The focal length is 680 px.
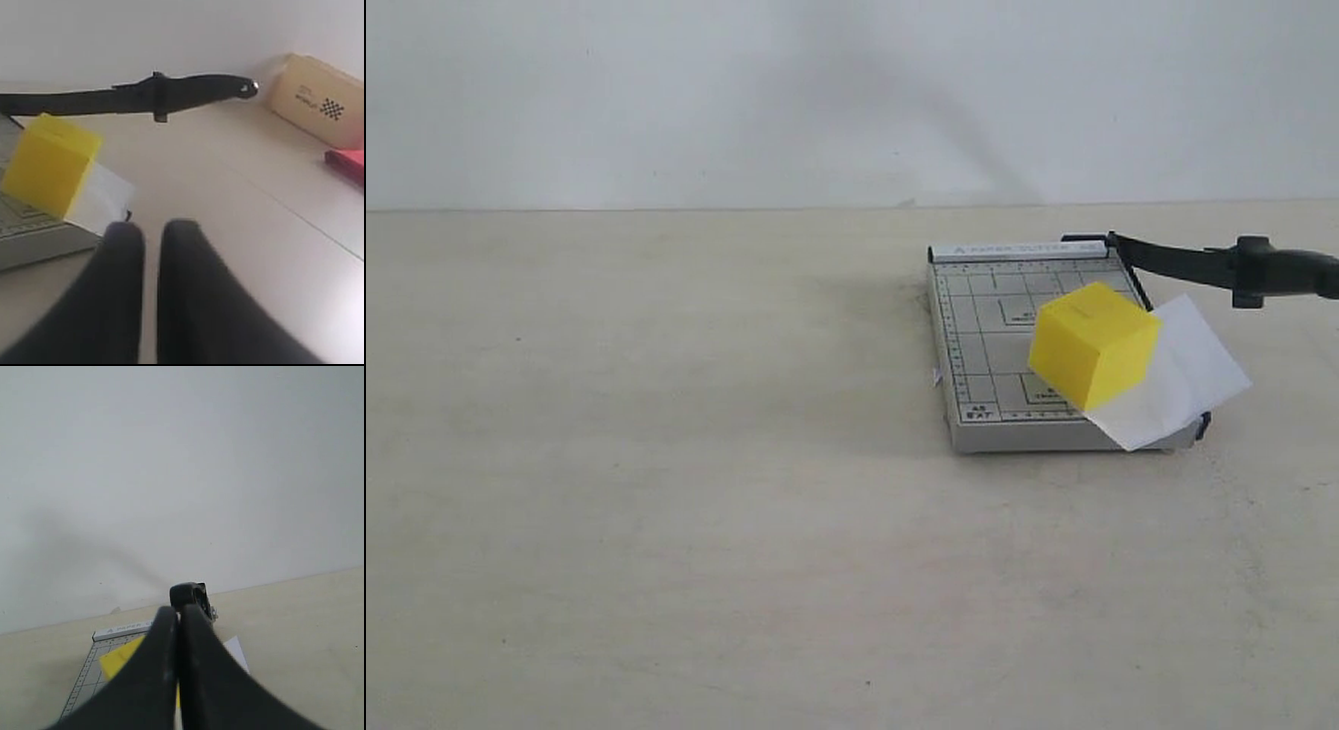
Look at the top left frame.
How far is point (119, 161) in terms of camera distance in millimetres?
831

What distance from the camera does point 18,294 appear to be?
1.663 ft

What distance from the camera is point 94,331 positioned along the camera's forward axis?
8.0cm

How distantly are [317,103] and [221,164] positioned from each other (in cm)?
53.0

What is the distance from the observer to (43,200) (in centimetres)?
56.9

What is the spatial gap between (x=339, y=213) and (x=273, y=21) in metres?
0.525

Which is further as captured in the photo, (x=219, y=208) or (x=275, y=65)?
(x=275, y=65)

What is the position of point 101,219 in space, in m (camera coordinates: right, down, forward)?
(-0.074, 0.034, 0.621)

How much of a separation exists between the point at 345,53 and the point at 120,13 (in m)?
0.921

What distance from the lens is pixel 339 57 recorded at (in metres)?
1.756

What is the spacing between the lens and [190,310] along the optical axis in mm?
86

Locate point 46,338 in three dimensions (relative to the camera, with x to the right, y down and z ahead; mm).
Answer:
(-15, 17, 77)

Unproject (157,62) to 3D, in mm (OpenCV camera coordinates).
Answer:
(-42, -207, 1162)

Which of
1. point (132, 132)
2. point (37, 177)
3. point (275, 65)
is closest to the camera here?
point (37, 177)

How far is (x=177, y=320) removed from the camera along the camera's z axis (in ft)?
0.296

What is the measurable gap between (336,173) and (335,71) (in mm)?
366

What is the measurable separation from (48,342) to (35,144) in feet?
1.611

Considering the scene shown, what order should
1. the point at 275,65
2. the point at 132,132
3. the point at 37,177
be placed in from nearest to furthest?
the point at 37,177
the point at 132,132
the point at 275,65

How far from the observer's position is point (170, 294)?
3.75 inches

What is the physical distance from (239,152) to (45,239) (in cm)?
56.8

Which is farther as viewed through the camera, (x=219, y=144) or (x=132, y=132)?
(x=219, y=144)

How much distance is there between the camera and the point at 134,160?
0.851 meters
